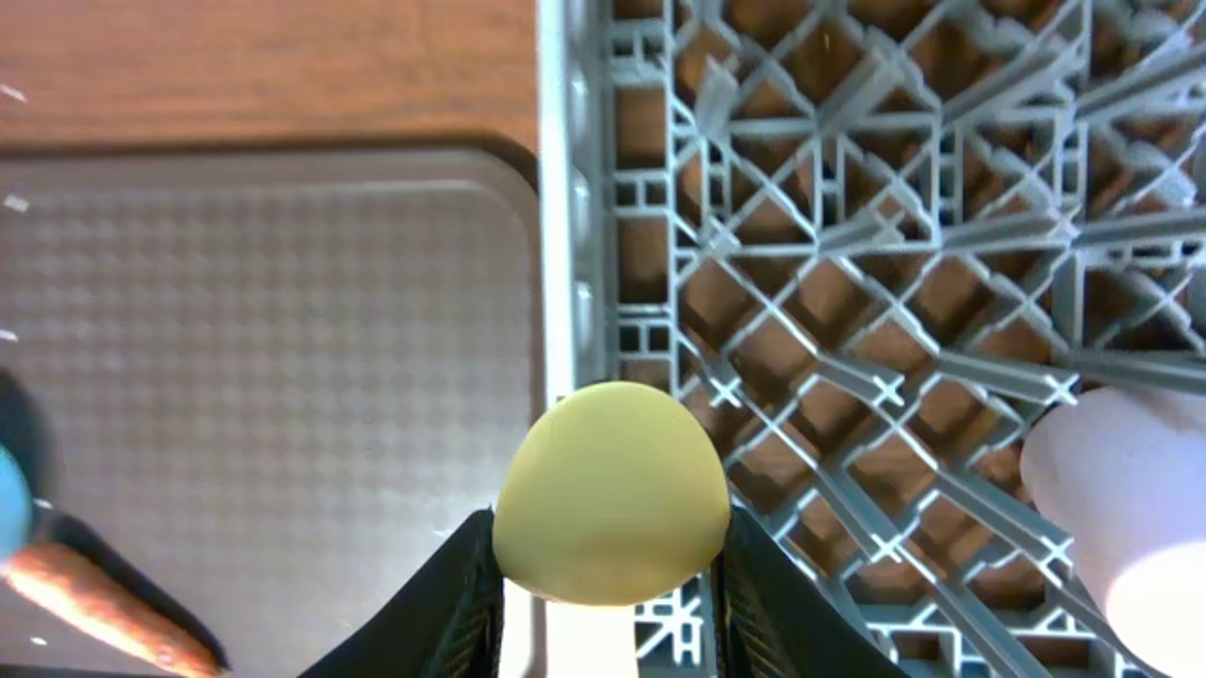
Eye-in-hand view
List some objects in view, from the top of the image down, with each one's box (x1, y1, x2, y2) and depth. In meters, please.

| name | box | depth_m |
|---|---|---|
| grey tray | [0, 151, 543, 678] | 0.324 |
| white cup | [1021, 388, 1206, 676] | 0.204 |

